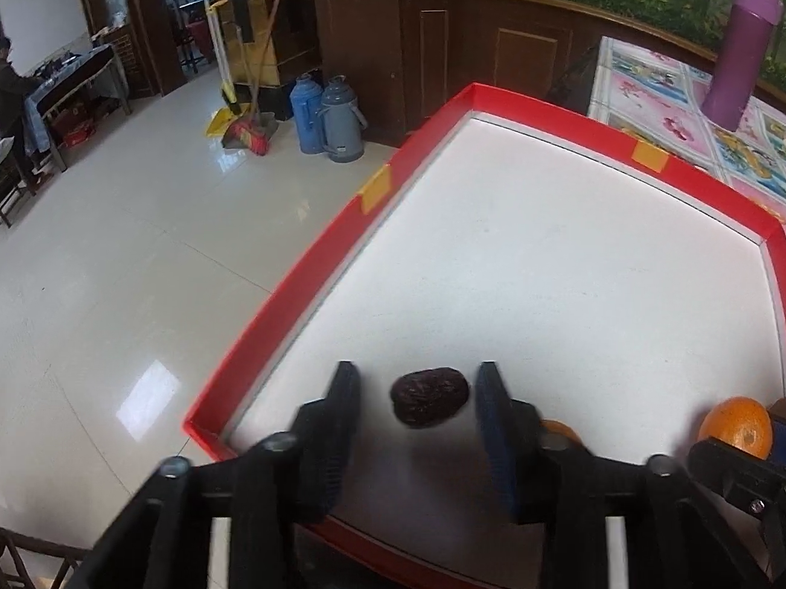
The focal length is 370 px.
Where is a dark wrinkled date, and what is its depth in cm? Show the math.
Position in the image: (429, 396)
Opposite edges: (425, 369), (437, 424)
Apparent span = sqrt((437 - 425)^2 + (424 - 369)^2) = 56 px
Real span: about 1.9 cm
Distance = focal length * real span / apparent span = 370 * 1.9 / 56 = 12.6 cm
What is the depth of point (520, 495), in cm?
6.6
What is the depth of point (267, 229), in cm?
132.3
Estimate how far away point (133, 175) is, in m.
1.664
